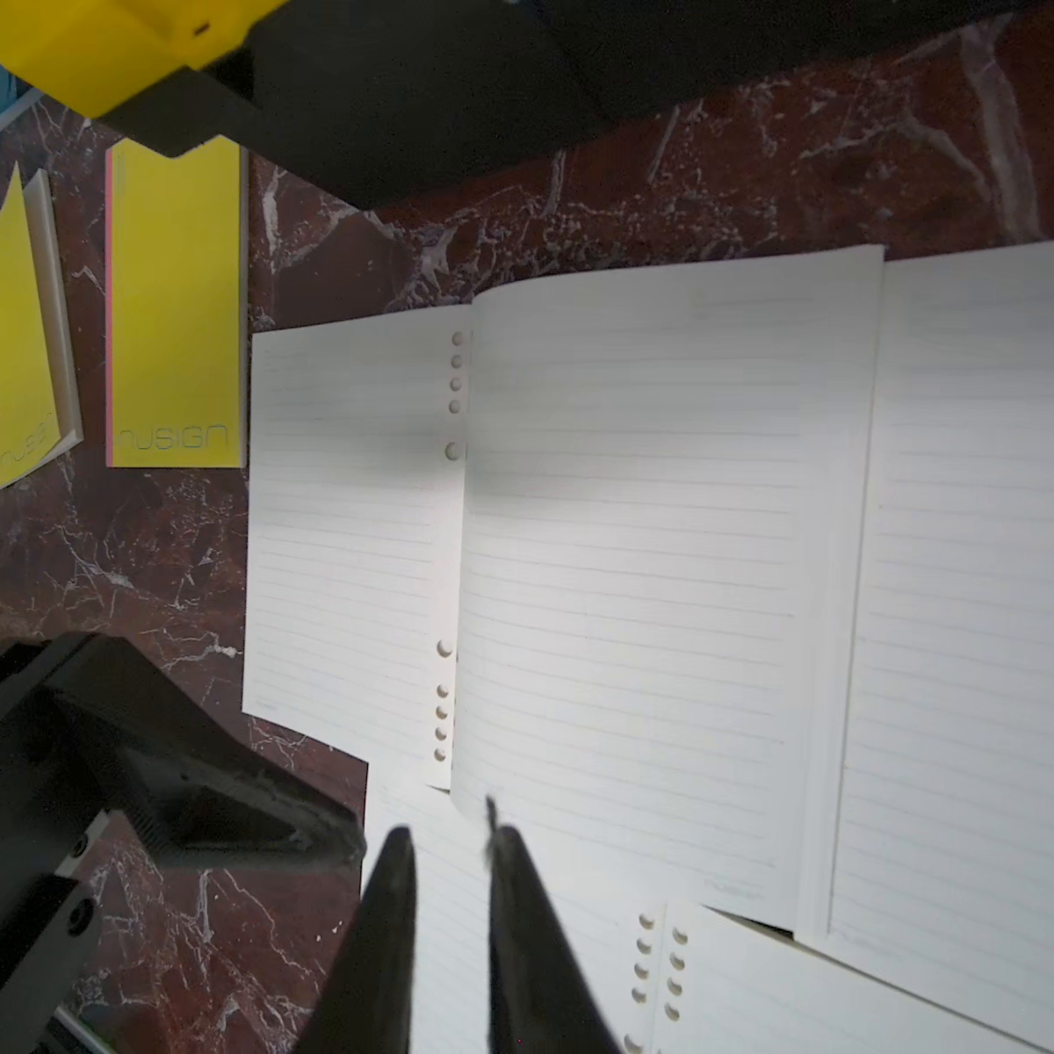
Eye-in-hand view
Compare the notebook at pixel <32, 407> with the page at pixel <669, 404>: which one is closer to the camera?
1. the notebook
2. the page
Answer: 2. the page
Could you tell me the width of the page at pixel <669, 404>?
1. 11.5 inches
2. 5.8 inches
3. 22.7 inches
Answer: 2. 5.8 inches
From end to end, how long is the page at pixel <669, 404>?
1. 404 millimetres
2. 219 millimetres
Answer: 2. 219 millimetres
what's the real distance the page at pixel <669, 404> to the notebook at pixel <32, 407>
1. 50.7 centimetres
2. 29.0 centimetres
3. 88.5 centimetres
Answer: 1. 50.7 centimetres
